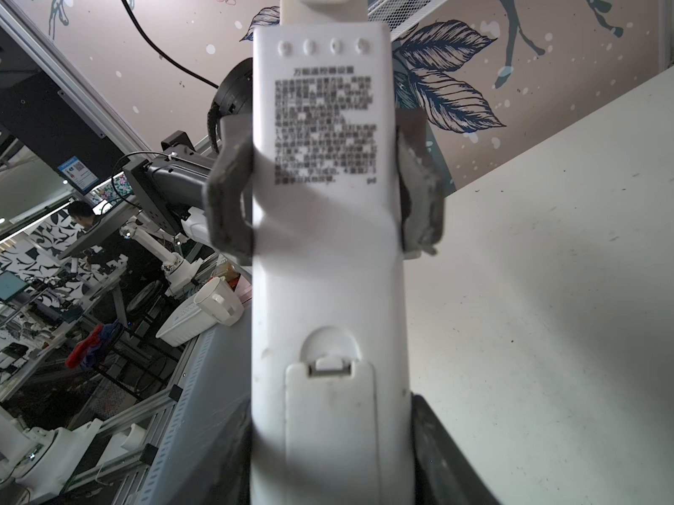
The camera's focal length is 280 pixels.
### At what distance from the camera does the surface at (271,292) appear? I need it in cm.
8.0 cm

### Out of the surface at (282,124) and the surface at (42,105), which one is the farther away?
The surface at (42,105)

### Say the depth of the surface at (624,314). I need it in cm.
30.7 cm

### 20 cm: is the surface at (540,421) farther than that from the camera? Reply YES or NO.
YES

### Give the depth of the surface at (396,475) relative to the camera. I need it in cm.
7.5 cm

